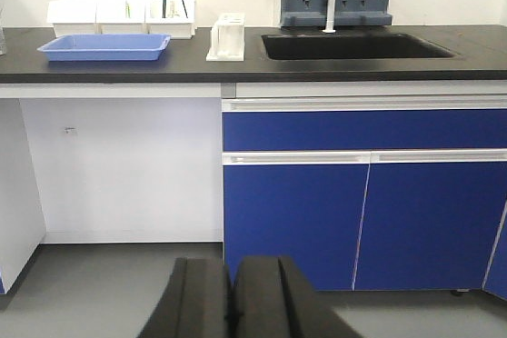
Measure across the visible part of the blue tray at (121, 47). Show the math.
Real size ≈ 32.9 cm
Edges: (41, 47), (165, 47)
Size in pixels = 165 − 41 = 124 px
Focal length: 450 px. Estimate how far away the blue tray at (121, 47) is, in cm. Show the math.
Depth = focal length × real size / size in pixels = 450 × 32.9 / 124 = 119.4 cm
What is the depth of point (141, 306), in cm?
143.3
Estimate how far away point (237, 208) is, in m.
1.25
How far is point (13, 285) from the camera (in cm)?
152.6
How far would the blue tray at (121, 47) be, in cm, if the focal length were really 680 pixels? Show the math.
Depth = focal length × real size / size in pixels = 680 × 32.9 / 124 = 180.4 cm
